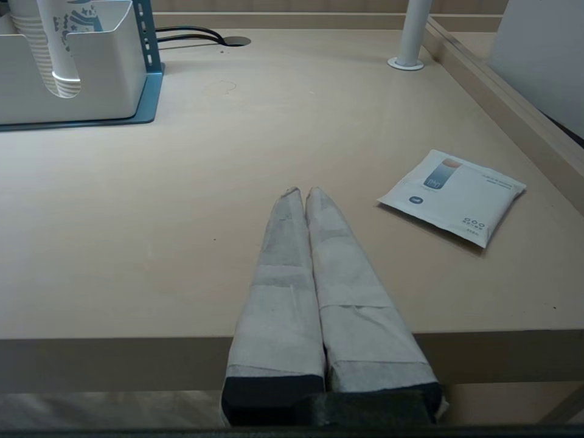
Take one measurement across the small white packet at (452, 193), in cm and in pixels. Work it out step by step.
Real size ≈ 9.7 cm
Edge pixels: (407, 173), (504, 216)
Size in pixels = √((504 − 407)² + (216 − 173)²) = 106 px
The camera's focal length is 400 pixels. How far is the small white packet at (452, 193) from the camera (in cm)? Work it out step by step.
Depth = focal length × real size ÷ size in pixels = 400 × 9.7 ÷ 106 = 36.6 cm
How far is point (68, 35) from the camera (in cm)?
41.9
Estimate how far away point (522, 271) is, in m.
0.319
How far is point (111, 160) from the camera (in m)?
0.431
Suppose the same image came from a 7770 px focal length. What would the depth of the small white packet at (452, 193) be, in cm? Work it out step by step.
Depth = focal length × real size ÷ size in pixels = 7770 × 9.7 ÷ 106 = 711.0 cm
